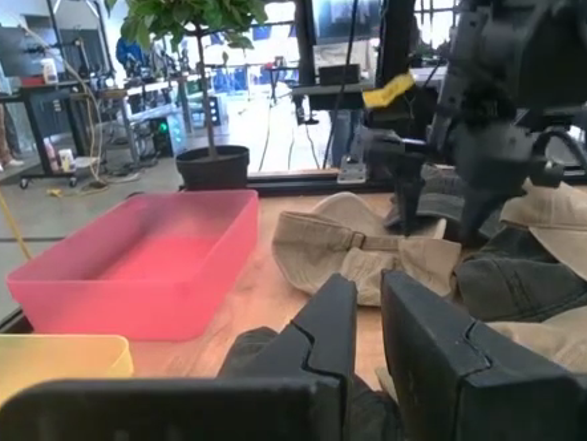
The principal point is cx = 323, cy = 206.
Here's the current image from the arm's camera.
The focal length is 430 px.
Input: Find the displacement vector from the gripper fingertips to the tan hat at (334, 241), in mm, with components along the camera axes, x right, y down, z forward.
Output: (1, 17, 342)
